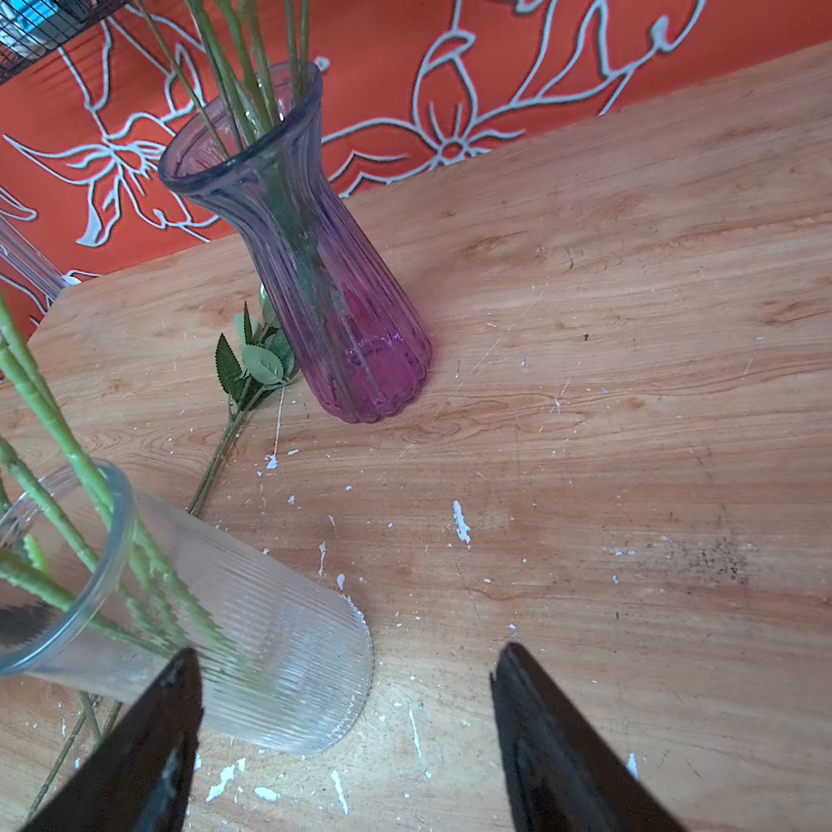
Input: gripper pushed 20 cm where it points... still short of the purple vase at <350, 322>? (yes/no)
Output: Yes.
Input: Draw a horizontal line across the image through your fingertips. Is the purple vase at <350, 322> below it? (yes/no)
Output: No.
